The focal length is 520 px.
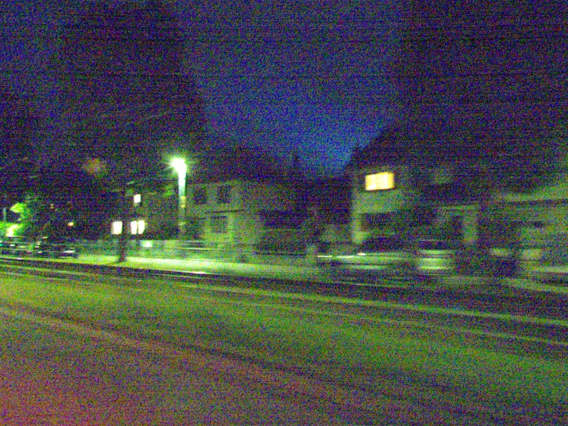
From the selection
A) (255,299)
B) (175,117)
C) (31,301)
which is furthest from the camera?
(175,117)

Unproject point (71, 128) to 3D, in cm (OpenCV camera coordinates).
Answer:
(-1108, -429, 2790)

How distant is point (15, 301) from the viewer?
9.93 metres

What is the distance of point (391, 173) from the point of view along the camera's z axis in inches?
1333

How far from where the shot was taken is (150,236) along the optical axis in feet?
151

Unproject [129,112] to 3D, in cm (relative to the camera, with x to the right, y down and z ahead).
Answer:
(-770, -489, 2647)

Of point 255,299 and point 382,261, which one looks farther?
point 382,261

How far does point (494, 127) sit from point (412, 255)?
14.1 ft

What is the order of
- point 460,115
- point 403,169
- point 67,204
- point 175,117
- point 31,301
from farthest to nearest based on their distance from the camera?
point 67,204 → point 403,169 → point 175,117 → point 460,115 → point 31,301

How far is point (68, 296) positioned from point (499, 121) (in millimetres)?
11546

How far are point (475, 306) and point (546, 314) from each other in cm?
156

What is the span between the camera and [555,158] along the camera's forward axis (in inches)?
503

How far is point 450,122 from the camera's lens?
616 inches

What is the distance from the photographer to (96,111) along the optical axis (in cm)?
2454

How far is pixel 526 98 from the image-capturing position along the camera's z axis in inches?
632

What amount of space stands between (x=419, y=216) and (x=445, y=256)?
12.9 m

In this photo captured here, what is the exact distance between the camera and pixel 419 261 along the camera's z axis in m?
15.6

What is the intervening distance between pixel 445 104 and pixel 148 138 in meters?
15.5

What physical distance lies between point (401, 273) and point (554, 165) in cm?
526

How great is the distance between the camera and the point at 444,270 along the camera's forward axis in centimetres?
1425

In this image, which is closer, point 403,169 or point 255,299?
point 255,299

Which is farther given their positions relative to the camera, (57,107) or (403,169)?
(403,169)

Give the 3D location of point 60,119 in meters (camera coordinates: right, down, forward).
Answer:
(-11.51, -4.67, 27.50)
